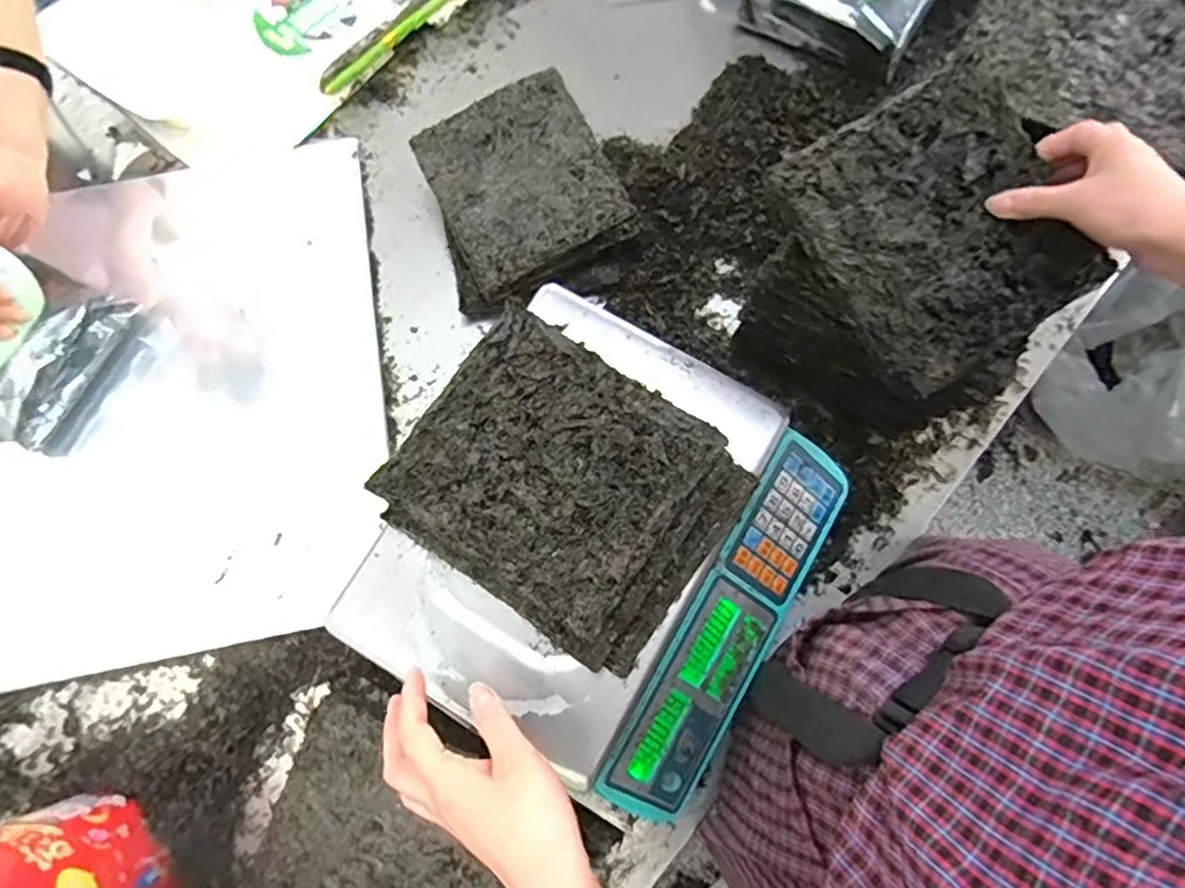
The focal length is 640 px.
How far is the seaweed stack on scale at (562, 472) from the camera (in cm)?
47.9
